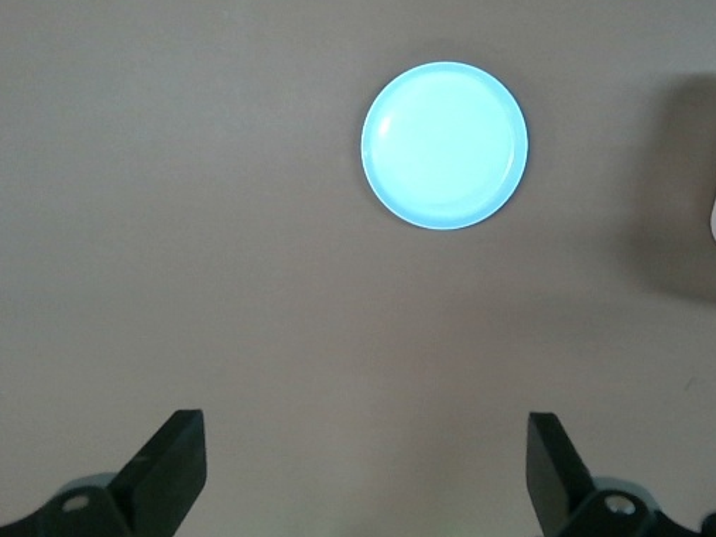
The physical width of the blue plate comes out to 18.5 centimeters.
